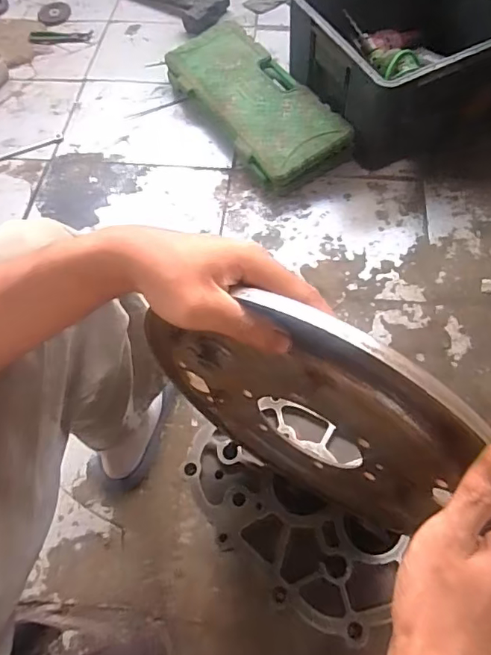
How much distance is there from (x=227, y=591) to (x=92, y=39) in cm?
132.0

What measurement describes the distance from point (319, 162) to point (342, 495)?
28.62 inches

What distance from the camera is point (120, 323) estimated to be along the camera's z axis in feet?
1.445

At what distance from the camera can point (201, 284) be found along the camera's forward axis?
11.44 inches

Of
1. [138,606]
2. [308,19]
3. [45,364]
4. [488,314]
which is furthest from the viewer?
[308,19]

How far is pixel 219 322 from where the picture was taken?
0.966 ft

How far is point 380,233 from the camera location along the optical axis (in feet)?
3.216

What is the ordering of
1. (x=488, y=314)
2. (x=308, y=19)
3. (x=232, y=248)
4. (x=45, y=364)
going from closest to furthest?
(x=232, y=248), (x=45, y=364), (x=488, y=314), (x=308, y=19)

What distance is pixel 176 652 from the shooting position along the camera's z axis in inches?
28.03

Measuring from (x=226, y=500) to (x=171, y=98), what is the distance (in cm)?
99.5

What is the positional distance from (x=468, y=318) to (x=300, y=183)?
421 mm

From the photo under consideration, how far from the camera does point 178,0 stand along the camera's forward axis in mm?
1330

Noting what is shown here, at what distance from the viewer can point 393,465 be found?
36.4 cm

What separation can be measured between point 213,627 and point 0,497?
0.447 metres

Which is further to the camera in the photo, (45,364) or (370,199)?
(370,199)

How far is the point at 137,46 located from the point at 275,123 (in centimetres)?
52.7

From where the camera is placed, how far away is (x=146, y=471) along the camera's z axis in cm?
78.8

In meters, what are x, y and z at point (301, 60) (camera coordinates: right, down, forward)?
(0.124, -0.585, 1.064)

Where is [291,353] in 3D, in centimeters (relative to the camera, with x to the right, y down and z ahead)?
(2.8, 1.5, 30.7)

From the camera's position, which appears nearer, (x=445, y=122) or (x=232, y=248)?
(x=232, y=248)

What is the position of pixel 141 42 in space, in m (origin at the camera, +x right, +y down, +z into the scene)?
(-0.274, -0.750, 1.296)

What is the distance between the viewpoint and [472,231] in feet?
3.177

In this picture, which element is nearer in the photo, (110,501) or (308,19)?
(110,501)
